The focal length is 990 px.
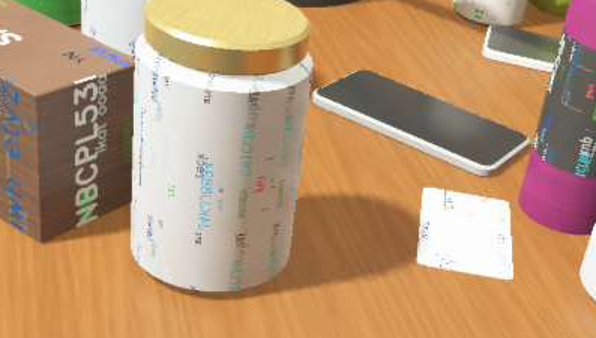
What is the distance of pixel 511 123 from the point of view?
70.6 centimetres

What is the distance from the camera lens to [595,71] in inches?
20.98

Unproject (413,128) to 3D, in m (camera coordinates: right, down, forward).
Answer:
(0.077, -0.027, 0.662)

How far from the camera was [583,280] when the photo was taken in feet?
1.732

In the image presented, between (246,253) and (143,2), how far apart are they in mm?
195

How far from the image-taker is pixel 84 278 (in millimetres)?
494

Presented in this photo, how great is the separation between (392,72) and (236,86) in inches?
13.46

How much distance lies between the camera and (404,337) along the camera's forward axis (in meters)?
0.478

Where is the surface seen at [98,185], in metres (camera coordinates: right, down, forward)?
(-0.102, 0.009, 0.531)

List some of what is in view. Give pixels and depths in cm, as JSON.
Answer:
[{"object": "box", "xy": [5, 105], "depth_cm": 49.3}, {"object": "card", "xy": [466, 233], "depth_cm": 56.7}]

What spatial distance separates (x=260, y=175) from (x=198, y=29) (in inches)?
2.78

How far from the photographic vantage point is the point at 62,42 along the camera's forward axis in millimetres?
529

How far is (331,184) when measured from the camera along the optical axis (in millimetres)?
601

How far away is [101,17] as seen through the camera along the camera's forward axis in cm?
61.5
